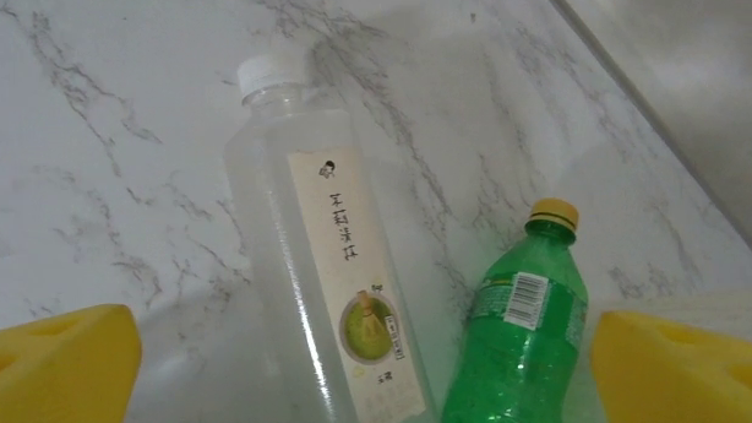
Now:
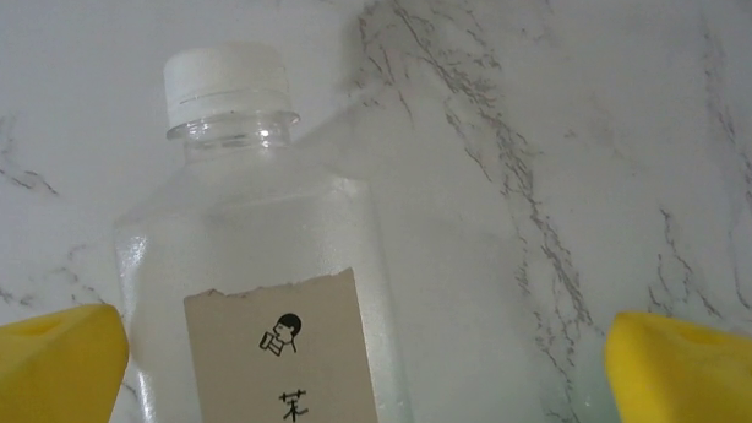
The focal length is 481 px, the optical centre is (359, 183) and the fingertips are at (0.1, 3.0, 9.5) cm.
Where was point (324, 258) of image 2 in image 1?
[338, 138]
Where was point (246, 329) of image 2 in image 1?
[313, 166]
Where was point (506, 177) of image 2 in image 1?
[398, 135]
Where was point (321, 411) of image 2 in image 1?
[348, 202]
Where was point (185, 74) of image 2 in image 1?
[249, 69]
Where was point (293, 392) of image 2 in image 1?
[335, 194]
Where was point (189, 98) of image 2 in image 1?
[253, 80]
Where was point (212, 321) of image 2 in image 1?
[299, 163]
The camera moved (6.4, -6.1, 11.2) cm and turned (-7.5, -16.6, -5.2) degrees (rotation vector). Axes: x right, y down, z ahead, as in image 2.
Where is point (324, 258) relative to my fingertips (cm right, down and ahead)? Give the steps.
Match in image 1: (338, 138)
Lens distortion: small
Without the rotation = (338, 138) rotated by (7.5, 16.6, 5.2) degrees = (488, 75)
Disparity in y = 75 − 258 = -183 px
Pixels from centre = 75 − 183 = -108 px
Depth = (focal length × move down − pixels from centre × move ahead) ÷ disparity = (481 × (-6.1) − (-108) × 11.2) ÷ (-183) = (-2934.1 − (-1209.6)) ÷ (-183) = -1724.5 ÷ (-183) = 9.4 cm
Right of the camera = (x − centre x) × depth ÷ focal length = (324 − 359) × 9.4 ÷ 481 = -0.7 cm
Down from the camera = (y − centre y) × depth ÷ focal length = (258 − 183) × 9.4 ÷ 481 = 1.5 cm
From the fingertips = (right, down, depth) − fingertips = (-0.7, 1.5, 9.4) − (0.1, 3.0, 9.5) = (-0.8, -1.5, -0.1) cm
If I closed now, would that point be between the fingertips? maybe
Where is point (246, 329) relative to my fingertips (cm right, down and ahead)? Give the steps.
Match in image 1: (313, 166)
Lens distortion: small
Without the rotation = (313, 166) rotated by (7.5, 16.6, 5.2) degrees = (459, 103)
Disparity in y = 103 − 329 = -226 px
Pixels from centre = 103 − 183 = -80 px
Depth = (focal length × move down − pixels from centre × move ahead) ÷ disparity = (481 × (-6.1) − (-80) × 11.2) ÷ (-226) = (-2934.1 − (-896)) ÷ (-226) = -2038.1 ÷ (-226) = 9.0 cm
Right of the camera = (x − centre x) × depth ÷ focal length = (246 − 359) × 9.0 ÷ 481 = -2.1 cm
Down from the camera = (y − centre y) × depth ÷ focal length = (329 − 183) × 9.0 ÷ 481 = 2.7 cm
From the fingertips = (right, down, depth) − fingertips = (-2.1, 2.7, 9.0) − (0.1, 3.0, 9.5) = (-2.2, -0.3, -0.5) cm
If I closed now, would that point be between the fingertips? maybe
